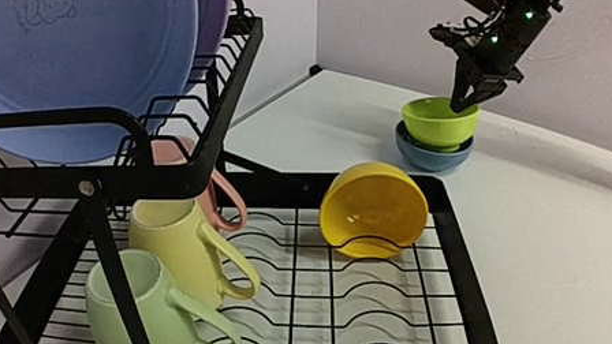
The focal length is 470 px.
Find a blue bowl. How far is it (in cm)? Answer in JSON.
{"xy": [425, 159], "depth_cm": 62.3}
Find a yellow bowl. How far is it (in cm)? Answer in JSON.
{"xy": [373, 209], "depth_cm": 48.3}
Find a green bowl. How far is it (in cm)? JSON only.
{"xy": [440, 129], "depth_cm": 60.0}
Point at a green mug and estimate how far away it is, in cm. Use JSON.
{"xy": [167, 311], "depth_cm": 31.0}
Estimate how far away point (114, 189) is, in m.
0.203
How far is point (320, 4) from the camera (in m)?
0.928
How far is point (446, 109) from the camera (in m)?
0.651
